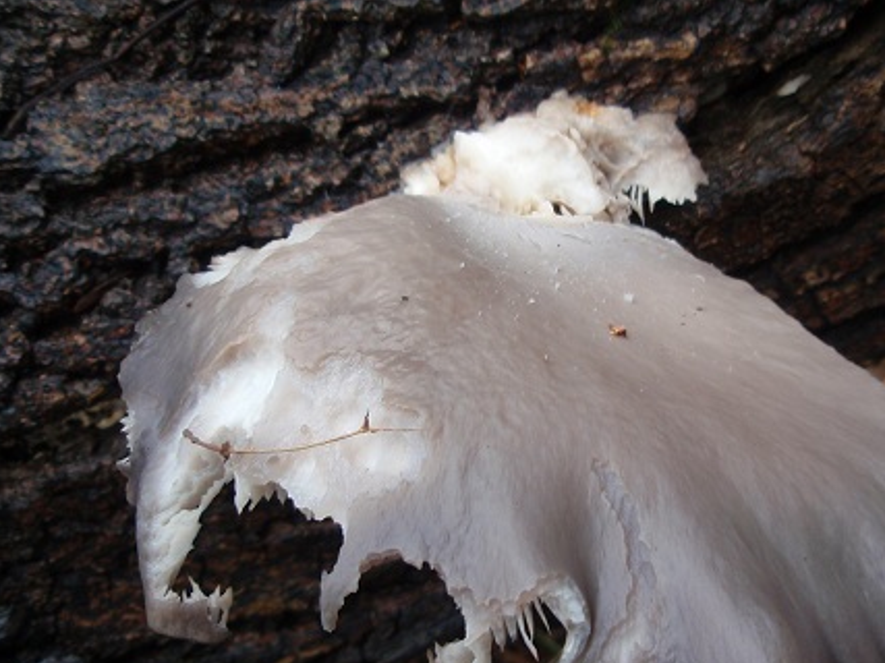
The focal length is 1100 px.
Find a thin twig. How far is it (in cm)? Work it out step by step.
Position in the image: (297, 448)
Edge pixels: (187, 440), (413, 429)
Size in the image = √((413 - 187)² + (440 - 429)²) = 226 px
Real size ≈ 2.8 cm
Depth = focal length × real size / size in the image = 1100 × 2.8 / 226 = 13.6 cm
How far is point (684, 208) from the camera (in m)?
0.19
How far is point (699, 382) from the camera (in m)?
0.15
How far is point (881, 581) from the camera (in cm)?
14.2
